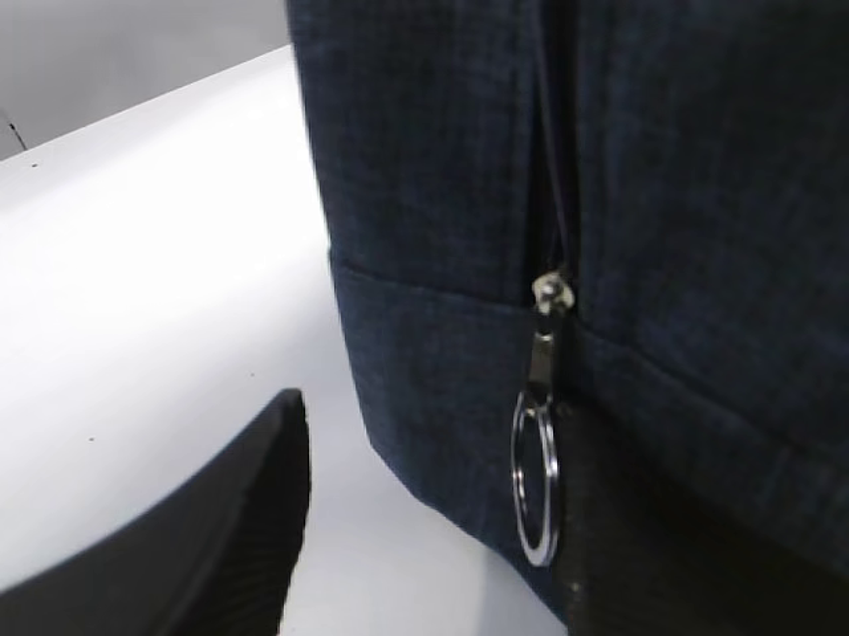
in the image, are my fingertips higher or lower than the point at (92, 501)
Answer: higher
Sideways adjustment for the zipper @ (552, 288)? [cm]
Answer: right by 2.0
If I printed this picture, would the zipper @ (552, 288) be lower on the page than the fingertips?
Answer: no
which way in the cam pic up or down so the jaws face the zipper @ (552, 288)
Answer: up
